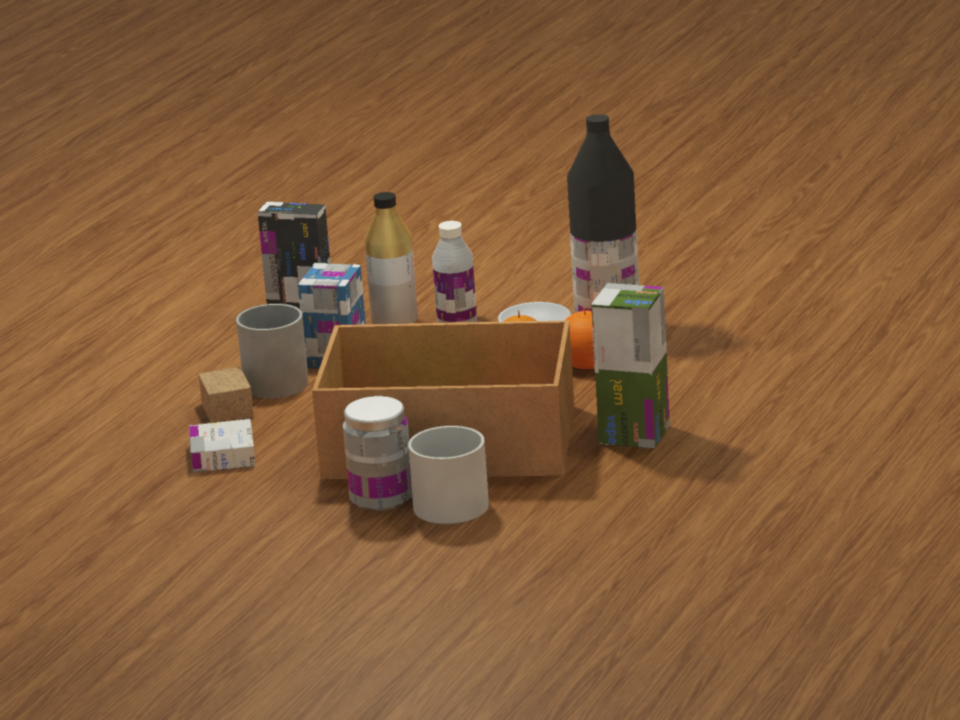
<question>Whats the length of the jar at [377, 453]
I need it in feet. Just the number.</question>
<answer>0.4</answer>
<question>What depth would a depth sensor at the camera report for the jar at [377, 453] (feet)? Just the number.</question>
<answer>12.0</answer>
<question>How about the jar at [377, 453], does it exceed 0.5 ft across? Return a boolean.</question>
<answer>false</answer>
